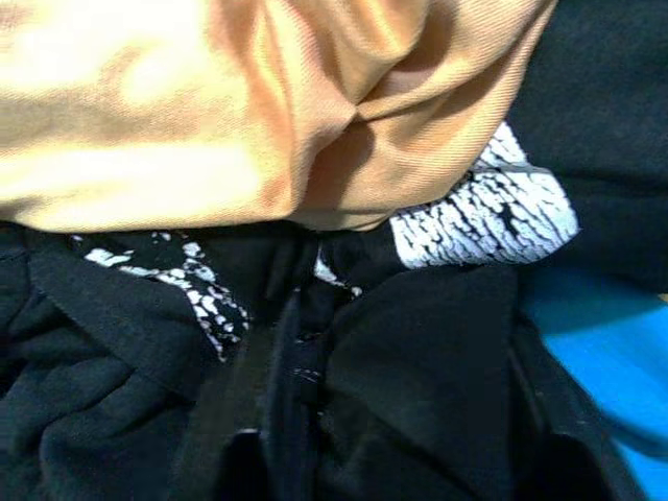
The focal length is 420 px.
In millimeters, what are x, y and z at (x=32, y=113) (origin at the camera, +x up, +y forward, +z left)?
(23, 74, 53)

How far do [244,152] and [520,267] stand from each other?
0.06 meters

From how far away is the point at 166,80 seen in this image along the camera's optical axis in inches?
2.80

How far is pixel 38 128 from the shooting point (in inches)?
3.00

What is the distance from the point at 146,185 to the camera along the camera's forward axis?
80mm

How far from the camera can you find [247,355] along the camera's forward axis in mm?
80

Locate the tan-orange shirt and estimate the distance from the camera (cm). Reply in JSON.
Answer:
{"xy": [210, 116], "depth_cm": 7.4}

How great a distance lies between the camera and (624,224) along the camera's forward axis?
0.08 metres

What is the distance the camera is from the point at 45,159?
3.17 inches

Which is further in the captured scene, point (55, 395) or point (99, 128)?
point (55, 395)

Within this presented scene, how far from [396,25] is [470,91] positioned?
2.2 cm

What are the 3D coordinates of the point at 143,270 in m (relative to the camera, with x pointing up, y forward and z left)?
(-0.006, 0.095, 0.043)

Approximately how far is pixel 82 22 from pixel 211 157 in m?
0.03

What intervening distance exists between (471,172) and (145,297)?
75mm

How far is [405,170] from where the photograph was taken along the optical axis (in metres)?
0.08

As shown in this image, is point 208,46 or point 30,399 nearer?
point 208,46

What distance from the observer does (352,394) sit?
0.271ft

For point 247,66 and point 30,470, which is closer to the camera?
point 247,66
